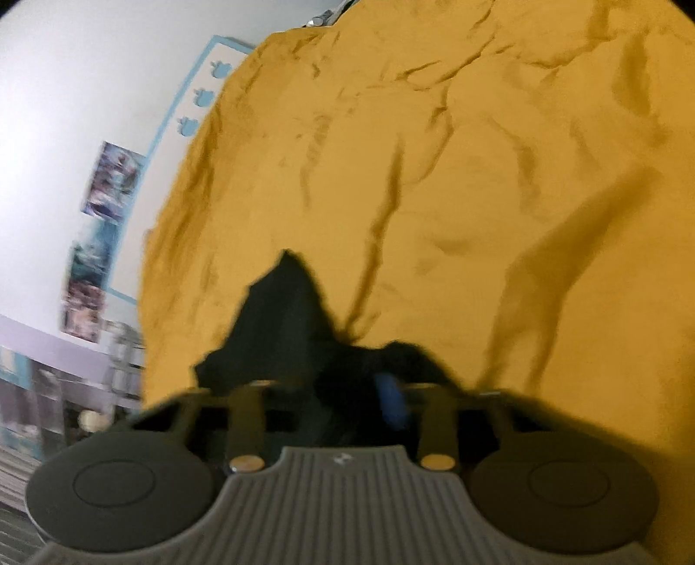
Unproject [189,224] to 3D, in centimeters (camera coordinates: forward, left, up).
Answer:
(125.5, 66.6, 28.8)

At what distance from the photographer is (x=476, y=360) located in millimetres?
117

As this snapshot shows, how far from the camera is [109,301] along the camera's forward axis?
1669 mm

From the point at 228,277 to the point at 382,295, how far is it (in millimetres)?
435

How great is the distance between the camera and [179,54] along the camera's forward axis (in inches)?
46.72

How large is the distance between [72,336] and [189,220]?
142.7 cm

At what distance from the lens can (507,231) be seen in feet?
0.377

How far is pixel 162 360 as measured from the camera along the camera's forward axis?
1080 mm

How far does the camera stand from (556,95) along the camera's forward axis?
0.104 meters

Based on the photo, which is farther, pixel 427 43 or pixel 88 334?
pixel 88 334

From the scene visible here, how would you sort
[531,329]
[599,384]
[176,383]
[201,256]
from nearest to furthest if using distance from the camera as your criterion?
[599,384] → [531,329] → [176,383] → [201,256]

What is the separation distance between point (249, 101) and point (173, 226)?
24.59 inches

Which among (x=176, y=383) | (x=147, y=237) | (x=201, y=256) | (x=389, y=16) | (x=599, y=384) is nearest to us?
(x=599, y=384)

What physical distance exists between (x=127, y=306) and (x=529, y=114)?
217.7cm

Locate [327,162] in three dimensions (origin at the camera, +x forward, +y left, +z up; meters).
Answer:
(0.312, 0.019, 0.132)

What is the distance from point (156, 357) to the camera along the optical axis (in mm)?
1219

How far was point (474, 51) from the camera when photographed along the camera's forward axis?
6.34 inches

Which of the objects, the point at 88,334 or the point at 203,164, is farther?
the point at 88,334

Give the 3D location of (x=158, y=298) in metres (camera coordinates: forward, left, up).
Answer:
(1.297, 0.844, -0.025)

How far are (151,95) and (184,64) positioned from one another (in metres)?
0.238

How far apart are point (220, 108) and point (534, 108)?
150.3 centimetres

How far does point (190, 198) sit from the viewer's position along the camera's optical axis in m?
1.250
